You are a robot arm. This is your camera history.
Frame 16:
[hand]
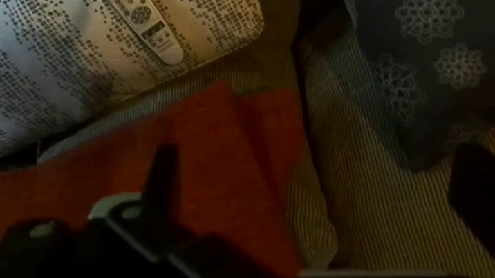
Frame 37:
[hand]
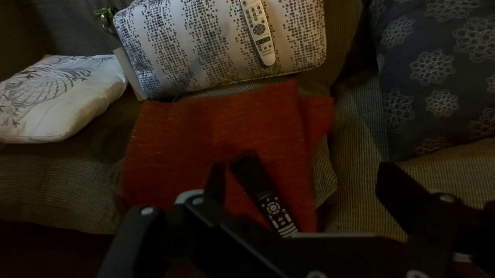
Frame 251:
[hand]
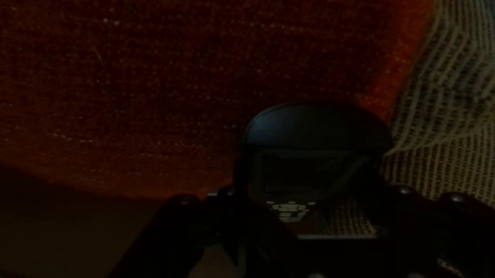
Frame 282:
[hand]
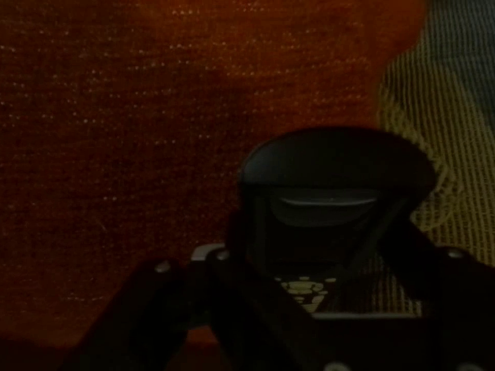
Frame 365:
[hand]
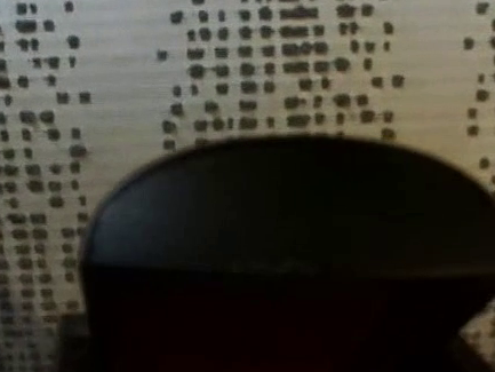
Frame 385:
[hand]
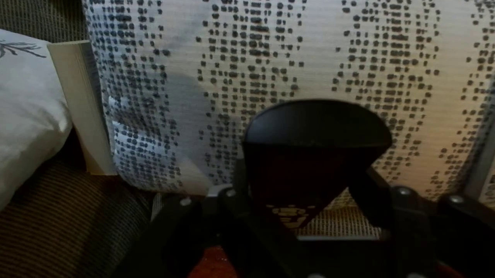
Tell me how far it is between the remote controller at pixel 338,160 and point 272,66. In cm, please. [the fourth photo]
roughly 12.1 cm
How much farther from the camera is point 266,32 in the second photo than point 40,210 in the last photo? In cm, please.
34.2 cm
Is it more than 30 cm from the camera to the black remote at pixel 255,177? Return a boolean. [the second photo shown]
true
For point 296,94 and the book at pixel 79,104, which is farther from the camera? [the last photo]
the book at pixel 79,104
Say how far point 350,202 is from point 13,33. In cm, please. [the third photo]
roughly 21.3 cm
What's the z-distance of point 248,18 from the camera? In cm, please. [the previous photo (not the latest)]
roughly 31.9 cm
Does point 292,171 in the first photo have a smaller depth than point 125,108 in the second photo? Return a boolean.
true
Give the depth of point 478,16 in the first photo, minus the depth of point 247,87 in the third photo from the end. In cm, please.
39.2 cm
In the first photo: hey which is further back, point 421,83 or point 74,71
point 74,71
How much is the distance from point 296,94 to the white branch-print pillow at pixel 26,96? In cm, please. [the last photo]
roughly 30.8 cm
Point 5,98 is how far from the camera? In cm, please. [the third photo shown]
roughly 14.0 cm
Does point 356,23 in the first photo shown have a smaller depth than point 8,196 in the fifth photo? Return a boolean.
false
